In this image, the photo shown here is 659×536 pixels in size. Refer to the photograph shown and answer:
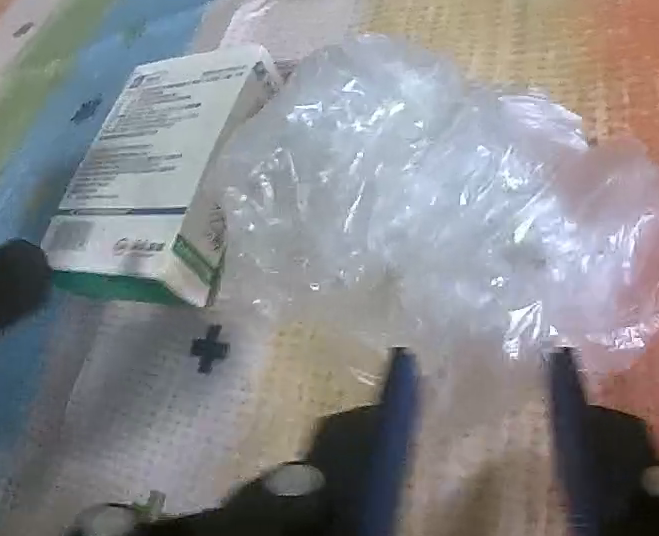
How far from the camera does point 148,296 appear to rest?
0.20m

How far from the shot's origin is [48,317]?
0.24 meters

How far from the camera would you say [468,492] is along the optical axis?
0.14m

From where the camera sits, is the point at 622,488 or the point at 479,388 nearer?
the point at 622,488

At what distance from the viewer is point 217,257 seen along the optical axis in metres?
0.20

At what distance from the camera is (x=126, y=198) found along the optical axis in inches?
8.06

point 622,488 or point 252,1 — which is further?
point 252,1

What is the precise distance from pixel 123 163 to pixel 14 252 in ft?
0.27

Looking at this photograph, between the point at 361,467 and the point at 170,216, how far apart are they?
0.412ft

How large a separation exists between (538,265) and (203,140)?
12.6 cm

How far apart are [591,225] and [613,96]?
0.08 meters

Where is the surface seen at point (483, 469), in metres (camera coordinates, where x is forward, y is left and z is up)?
(0.139, -0.035, -0.049)

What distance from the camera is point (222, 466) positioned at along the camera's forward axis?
168mm

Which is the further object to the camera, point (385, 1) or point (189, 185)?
point (385, 1)

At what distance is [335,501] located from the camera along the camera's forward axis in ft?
0.26

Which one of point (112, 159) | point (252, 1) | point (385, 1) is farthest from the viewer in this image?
point (252, 1)

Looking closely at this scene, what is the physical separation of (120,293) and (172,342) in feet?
0.09

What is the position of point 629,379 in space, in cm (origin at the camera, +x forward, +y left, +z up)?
(13.3, -7.1, -2.8)

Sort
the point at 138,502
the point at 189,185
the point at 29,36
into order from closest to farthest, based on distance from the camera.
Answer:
the point at 138,502
the point at 189,185
the point at 29,36

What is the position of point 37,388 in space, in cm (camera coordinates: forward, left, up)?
(21.7, 11.5, -4.7)

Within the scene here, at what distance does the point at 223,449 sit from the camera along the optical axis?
171 mm

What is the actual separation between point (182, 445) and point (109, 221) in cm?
7.8

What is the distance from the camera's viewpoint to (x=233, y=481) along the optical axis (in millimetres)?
164
